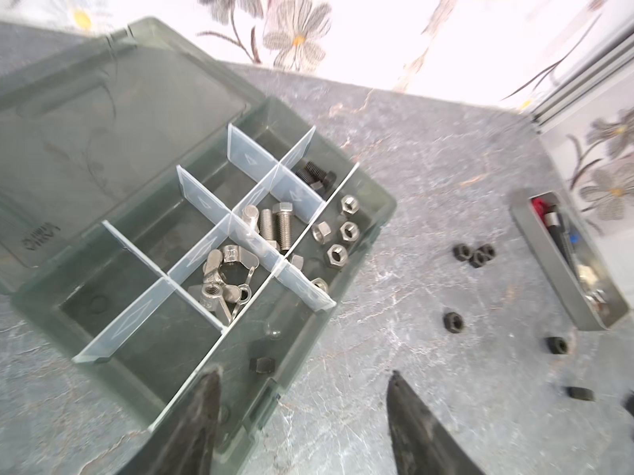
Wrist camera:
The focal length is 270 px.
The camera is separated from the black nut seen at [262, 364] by 25 centimeters.
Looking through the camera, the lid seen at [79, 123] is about 27 centimeters away.
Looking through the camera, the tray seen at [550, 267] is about 43 centimeters away.
